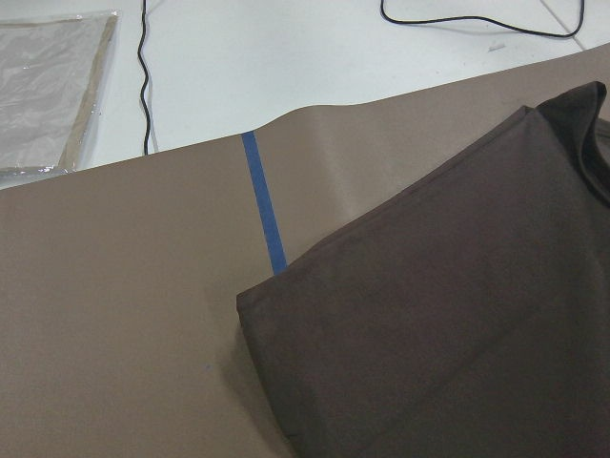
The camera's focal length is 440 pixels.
[request] Tell me: the point at x=325, y=23 or the point at x=195, y=161, which is nearer the camera?
[reply] point at x=195, y=161
[request] For the point at x=21, y=202 and the point at x=64, y=421, whose distance to the camera is larger?
[reply] point at x=21, y=202
[request] How far off is the point at x=70, y=52 from whoever took this picture? Give it in meters. Roughly is fine. Number only.
[reply] 0.58
[request] distance the point at x=483, y=258 and the point at x=325, y=23
Give it in meters. Roughly is fine. Number only.
[reply] 0.42
[request] Would the point at x=483, y=258 be farther from the viewpoint than the point at x=435, y=57? (yes/no)
[reply] no
[request] How far from the point at x=21, y=202 is the point at x=64, y=421? Give it in meters. Roughly is fine. Number only.
[reply] 0.17
[request] The point at x=195, y=161 to the point at x=435, y=57, how far? Give it in meters. Roughly is fine. Number only.
[reply] 0.34
